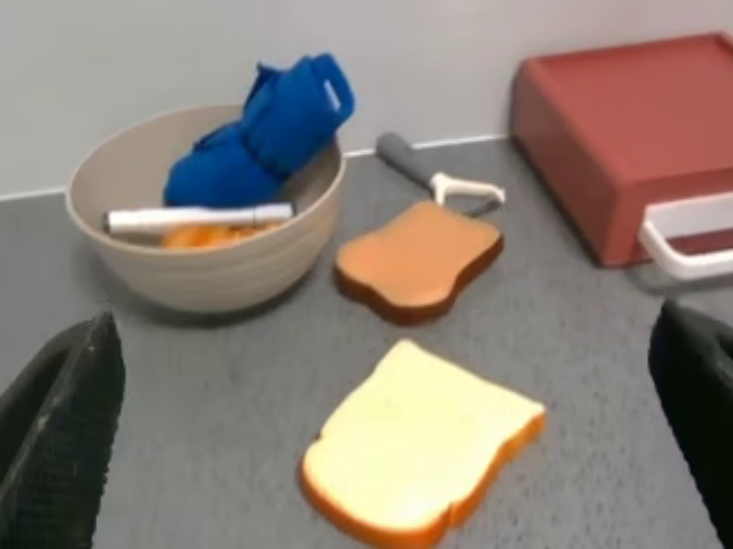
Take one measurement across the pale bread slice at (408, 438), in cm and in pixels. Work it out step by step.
Physical size ≈ 10.4 cm
Opposite edges: (354, 391), (481, 501)
Size in the image = √((481 - 354)² + (501 - 391)²) = 168 px
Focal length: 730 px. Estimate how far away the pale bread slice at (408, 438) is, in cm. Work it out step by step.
Depth = focal length · physical size / size in the image = 730 · 10.4 / 168 = 45.2 cm
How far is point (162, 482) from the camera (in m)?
0.445
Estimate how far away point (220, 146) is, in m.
0.542
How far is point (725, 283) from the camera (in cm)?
53.4
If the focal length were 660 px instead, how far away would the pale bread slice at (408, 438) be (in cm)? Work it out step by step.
Depth = focal length · physical size / size in the image = 660 · 10.4 / 168 = 40.9 cm
